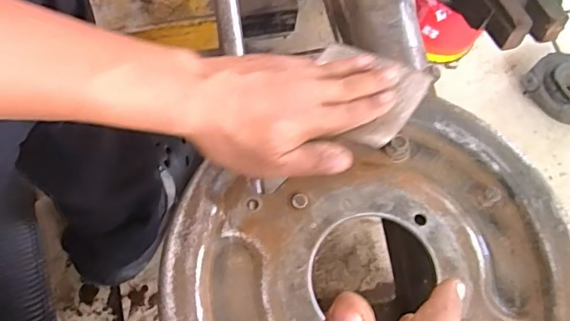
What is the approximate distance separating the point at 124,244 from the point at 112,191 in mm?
92

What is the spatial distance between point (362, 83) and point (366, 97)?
0.49 inches

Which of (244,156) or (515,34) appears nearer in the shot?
(244,156)

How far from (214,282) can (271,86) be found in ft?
0.486

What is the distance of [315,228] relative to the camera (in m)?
0.378

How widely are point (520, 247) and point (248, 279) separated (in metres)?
0.204

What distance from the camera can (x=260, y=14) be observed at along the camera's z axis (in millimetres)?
681

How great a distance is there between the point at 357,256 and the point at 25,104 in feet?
1.786

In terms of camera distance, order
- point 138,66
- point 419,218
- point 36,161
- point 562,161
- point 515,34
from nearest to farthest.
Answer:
point 138,66, point 419,218, point 36,161, point 515,34, point 562,161

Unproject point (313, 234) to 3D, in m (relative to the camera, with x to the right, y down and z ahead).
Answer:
(0.022, 0.055, 0.377)

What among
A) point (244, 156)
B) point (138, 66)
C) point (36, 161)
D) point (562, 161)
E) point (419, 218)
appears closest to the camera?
point (138, 66)

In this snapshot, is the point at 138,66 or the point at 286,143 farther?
the point at 286,143

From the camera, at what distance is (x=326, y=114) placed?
0.372 m

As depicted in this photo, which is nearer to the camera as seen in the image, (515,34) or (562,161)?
(515,34)

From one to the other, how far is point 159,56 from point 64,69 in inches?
2.11

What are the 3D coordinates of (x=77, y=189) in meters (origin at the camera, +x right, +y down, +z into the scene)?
(-0.213, 0.030, 0.519)

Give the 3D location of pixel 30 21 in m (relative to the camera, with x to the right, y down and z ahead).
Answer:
(-0.138, -0.075, 0.276)

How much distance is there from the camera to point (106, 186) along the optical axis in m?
0.544

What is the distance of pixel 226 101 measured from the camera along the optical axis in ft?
1.074

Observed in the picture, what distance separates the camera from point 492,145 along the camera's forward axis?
384 millimetres

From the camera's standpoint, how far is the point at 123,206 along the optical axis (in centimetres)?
58.0

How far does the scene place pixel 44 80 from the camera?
27.9 cm

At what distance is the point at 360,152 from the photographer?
15.82 inches
